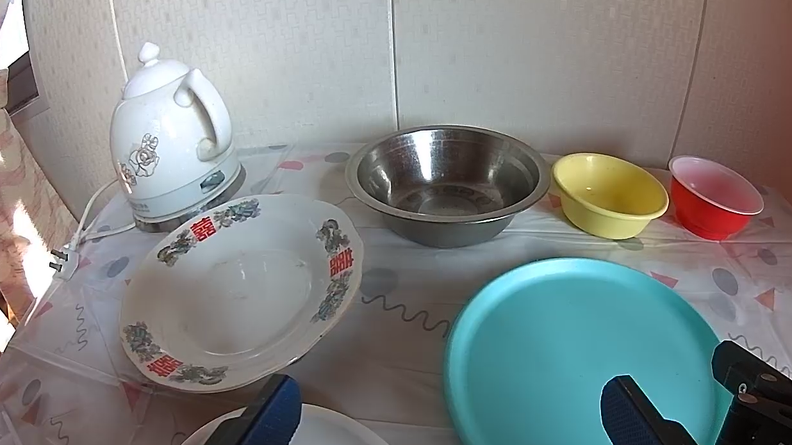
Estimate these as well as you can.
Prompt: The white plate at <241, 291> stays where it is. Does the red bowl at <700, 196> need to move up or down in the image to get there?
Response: down

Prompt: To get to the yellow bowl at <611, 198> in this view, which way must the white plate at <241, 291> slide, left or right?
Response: right

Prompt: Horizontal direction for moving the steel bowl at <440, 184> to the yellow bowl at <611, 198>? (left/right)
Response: right

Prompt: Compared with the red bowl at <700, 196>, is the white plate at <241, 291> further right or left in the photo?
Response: left

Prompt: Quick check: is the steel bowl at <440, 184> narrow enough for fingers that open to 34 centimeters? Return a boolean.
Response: True

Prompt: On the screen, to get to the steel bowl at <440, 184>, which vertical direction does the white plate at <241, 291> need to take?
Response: up

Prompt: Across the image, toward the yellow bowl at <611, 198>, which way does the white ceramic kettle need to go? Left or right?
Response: right

